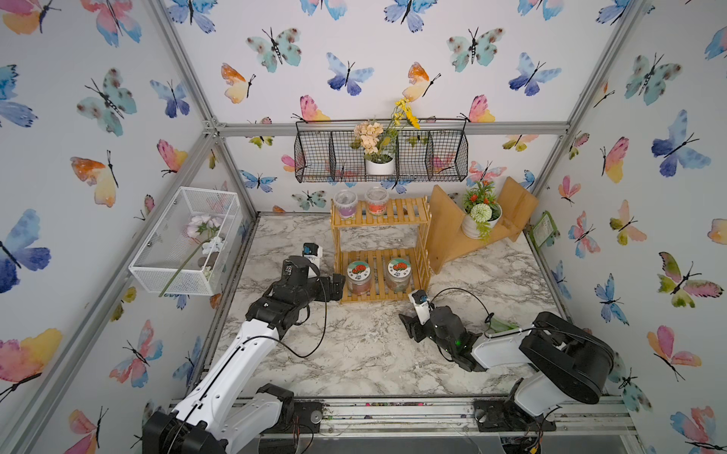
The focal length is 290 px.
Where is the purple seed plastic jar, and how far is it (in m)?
(346, 199), 0.801 m
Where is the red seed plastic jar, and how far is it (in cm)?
(377, 197), 80.5 cm
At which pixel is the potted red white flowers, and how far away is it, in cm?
(482, 213), 92.1 cm
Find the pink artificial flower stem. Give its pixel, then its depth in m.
(202, 228), 0.762 m
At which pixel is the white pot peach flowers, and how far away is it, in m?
(379, 161), 0.945 m
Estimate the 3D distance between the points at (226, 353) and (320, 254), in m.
0.311
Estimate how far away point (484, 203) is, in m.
0.944
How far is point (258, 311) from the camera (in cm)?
54.8
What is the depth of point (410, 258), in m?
1.070
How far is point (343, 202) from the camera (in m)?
0.795
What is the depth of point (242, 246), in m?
1.188
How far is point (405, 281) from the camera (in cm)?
92.9
